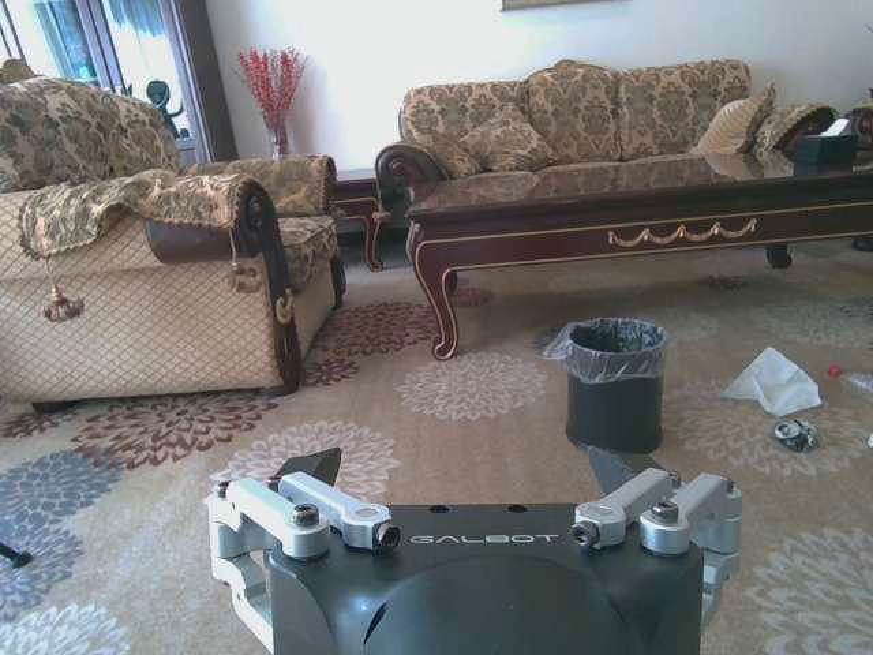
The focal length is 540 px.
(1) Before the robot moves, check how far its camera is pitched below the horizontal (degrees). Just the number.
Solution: 21
